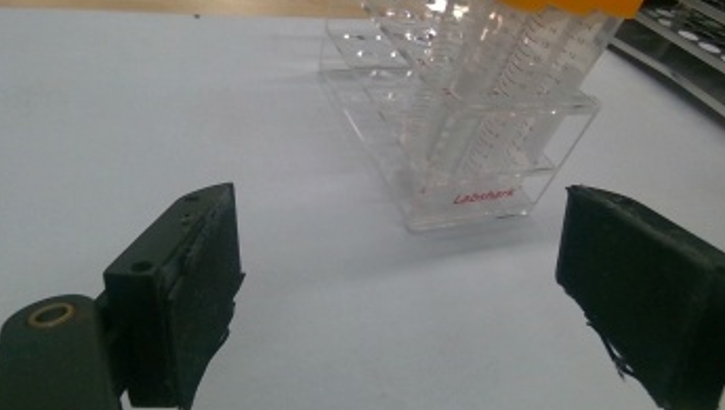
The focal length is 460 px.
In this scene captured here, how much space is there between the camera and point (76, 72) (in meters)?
0.258

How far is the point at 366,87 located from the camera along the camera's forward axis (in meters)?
0.314

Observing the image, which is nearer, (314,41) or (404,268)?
(404,268)

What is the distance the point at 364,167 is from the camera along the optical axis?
0.836 ft

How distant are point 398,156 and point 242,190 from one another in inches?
3.69

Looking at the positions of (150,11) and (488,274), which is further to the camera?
(150,11)

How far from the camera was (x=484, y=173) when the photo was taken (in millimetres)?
217

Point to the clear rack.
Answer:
(465, 152)

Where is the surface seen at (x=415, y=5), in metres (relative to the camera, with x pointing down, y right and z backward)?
(-0.111, 0.029, -0.253)

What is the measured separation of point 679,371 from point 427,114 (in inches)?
5.81

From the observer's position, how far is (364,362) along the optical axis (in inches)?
6.75

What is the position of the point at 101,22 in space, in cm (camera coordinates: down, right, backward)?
(-12.5, -17.8, -30.5)

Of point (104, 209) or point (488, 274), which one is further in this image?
point (488, 274)

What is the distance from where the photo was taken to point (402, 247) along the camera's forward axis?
0.714 ft

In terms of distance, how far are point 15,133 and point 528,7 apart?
235 mm

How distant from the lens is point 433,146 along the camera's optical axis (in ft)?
0.648

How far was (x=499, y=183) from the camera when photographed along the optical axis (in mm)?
227

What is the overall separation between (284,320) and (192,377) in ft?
0.340
